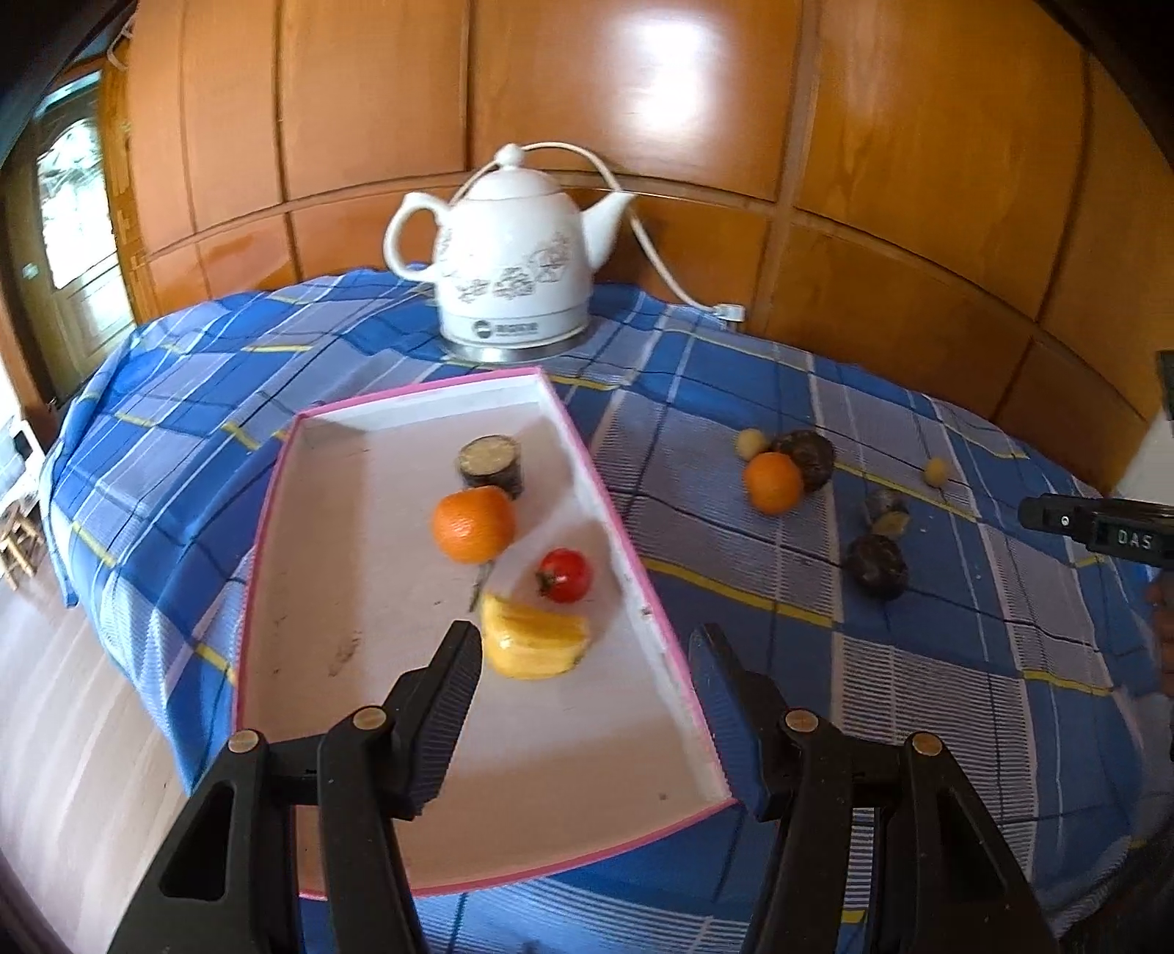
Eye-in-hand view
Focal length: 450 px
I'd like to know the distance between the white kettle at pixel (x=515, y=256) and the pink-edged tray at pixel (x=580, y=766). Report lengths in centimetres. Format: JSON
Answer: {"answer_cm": 35.0}
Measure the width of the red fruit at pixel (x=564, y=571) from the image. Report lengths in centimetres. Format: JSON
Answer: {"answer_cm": 2.5}
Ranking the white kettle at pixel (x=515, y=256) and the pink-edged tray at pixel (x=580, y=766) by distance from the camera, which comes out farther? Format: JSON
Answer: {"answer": "white kettle"}
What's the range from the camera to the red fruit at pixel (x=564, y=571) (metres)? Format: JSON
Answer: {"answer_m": 0.200}
